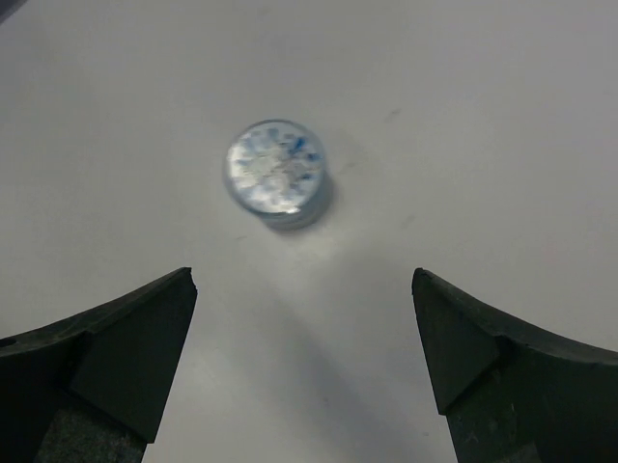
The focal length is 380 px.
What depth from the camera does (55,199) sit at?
1.020 ft

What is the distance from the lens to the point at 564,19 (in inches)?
12.00

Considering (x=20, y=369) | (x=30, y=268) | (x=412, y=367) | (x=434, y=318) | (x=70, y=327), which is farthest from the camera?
(x=30, y=268)

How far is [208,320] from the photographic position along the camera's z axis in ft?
0.971

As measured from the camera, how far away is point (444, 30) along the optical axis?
1.013 feet

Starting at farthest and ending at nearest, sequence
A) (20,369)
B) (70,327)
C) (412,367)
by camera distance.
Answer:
1. (412,367)
2. (70,327)
3. (20,369)

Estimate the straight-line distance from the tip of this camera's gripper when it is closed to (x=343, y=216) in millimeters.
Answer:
155

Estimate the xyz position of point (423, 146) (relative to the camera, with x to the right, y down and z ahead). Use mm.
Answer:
(84, -66, 301)

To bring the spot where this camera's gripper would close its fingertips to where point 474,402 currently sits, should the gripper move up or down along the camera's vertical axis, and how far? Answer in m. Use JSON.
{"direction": "down", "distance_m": 0.023}

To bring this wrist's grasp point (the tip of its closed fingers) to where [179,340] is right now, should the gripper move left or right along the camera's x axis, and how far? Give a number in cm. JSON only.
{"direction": "left", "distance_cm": 4.2}

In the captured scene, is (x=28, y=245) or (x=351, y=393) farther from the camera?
(x=28, y=245)

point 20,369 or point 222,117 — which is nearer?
point 20,369

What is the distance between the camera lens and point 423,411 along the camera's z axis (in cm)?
28.3

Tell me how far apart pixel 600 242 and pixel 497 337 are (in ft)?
0.899

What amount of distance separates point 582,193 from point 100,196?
0.385 meters

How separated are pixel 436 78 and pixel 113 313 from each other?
0.966ft

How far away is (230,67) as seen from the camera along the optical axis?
0.314m

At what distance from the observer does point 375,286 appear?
29.3 cm

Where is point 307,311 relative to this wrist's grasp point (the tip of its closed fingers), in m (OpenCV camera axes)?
(-0.002, 0.045, 0.144)

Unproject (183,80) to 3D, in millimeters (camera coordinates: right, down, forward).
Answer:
(-112, -124, 315)

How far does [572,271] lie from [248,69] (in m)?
0.302

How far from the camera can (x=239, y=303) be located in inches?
11.66

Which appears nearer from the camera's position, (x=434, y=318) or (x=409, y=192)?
(x=434, y=318)

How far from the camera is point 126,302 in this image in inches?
4.09

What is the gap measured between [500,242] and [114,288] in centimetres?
30.7

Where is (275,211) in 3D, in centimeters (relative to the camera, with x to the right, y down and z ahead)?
(-2.5, -1.0, 22.9)

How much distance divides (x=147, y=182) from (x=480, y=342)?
290 mm
